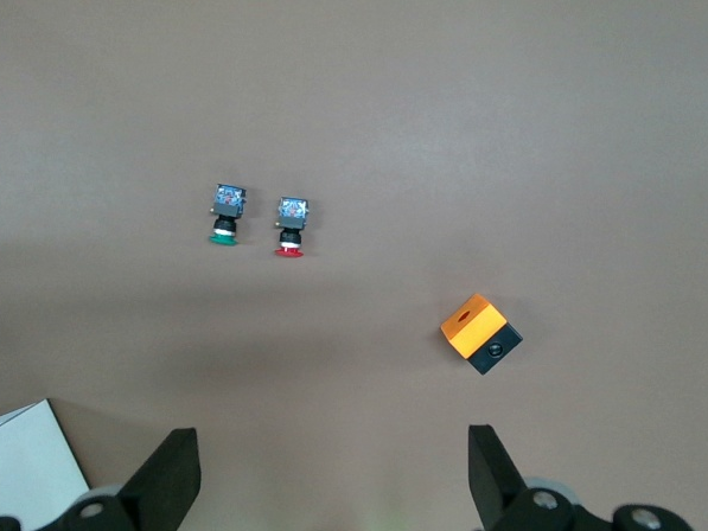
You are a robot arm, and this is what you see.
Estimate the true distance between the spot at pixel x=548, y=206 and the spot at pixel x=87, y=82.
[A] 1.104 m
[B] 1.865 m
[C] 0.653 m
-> C
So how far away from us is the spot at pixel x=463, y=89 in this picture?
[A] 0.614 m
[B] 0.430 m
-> A
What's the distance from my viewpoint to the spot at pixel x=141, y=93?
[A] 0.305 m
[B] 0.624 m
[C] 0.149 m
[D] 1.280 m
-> B
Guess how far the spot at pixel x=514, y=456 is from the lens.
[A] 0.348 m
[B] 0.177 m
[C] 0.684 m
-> C
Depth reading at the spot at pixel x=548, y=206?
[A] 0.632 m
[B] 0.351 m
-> A
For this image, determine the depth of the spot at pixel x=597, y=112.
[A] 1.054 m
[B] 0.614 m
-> B
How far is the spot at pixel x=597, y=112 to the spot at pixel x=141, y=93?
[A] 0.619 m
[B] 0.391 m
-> A
